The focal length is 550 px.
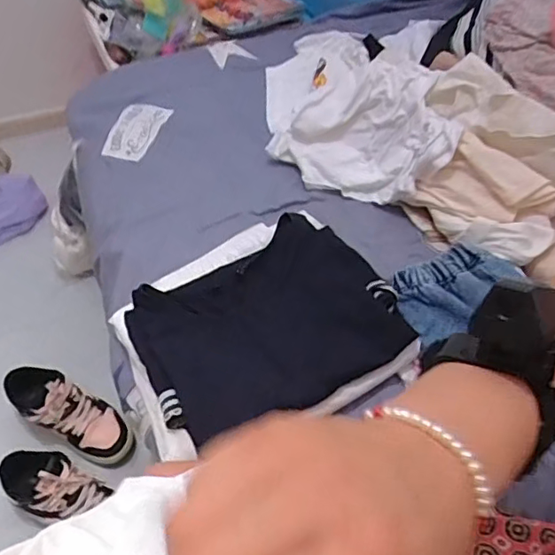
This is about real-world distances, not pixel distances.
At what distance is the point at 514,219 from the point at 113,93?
759 millimetres

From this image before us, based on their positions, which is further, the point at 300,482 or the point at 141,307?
the point at 141,307

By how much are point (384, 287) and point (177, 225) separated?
335mm

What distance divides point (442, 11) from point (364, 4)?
6.79 inches

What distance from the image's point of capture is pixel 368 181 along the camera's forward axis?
86.9cm

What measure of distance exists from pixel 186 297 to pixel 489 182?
1.451 feet

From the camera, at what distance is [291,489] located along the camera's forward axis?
0.577ft

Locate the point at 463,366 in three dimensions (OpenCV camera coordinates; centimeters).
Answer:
(9.5, 4.6, 28.3)

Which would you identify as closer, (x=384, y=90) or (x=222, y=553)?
(x=222, y=553)

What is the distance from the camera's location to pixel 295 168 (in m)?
0.89

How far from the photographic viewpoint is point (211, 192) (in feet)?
2.85

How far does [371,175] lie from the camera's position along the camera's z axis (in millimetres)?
867

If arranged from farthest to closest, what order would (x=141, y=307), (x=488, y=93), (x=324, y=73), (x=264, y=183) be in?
(x=324, y=73)
(x=264, y=183)
(x=488, y=93)
(x=141, y=307)

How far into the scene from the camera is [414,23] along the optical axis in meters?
1.18

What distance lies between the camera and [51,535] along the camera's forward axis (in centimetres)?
24.3

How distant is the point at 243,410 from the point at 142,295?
7.43 inches

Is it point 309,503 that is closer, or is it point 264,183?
point 309,503

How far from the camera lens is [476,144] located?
30.35 inches

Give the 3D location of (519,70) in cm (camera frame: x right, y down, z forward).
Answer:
(39.0, -33.4, 89.2)

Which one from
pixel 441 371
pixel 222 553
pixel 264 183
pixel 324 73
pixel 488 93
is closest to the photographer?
pixel 222 553

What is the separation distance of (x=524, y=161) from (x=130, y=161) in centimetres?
61.0

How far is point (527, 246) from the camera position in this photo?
0.73 metres

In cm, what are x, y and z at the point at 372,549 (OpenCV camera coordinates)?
(2.8, 8.0, 16.3)
